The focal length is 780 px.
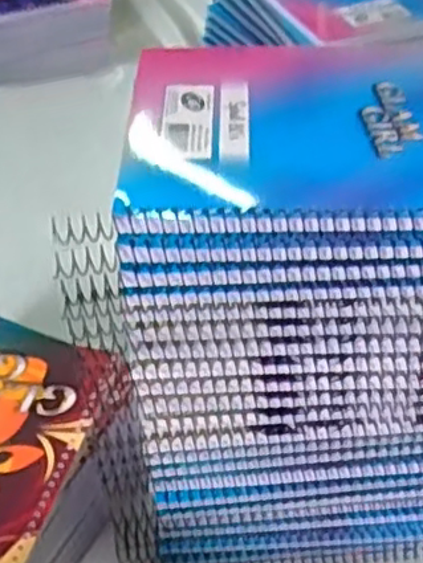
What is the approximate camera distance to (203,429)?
1.288 feet

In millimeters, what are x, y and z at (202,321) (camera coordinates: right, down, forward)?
(-4, 18, 354)

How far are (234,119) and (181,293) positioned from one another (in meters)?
0.090

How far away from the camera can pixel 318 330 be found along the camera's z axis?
35.8 centimetres

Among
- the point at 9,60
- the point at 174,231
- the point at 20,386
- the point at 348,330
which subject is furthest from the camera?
the point at 9,60

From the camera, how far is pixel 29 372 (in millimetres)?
480

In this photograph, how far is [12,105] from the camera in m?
0.885

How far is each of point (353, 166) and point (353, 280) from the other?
50 millimetres

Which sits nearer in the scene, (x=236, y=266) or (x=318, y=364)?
(x=236, y=266)

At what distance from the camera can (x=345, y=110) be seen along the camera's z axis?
0.377 metres

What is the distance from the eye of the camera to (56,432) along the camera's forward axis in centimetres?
44.5

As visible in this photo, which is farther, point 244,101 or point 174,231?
point 244,101

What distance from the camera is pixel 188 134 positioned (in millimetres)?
366

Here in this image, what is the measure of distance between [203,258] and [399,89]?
0.139 m

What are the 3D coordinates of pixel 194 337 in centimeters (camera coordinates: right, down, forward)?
(-0.8, 2.6, 35.9)

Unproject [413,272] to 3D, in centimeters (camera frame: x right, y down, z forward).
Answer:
(8.7, -0.4, 33.4)

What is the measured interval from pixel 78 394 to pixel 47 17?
562mm

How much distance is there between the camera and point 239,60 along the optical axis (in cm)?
41.6

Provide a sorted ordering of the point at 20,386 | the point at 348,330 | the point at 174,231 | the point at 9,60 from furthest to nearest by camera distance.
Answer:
the point at 9,60 > the point at 20,386 > the point at 348,330 > the point at 174,231

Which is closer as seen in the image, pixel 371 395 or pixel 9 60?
pixel 371 395

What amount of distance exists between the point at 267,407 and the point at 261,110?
0.471ft

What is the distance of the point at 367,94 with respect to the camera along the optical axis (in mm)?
386
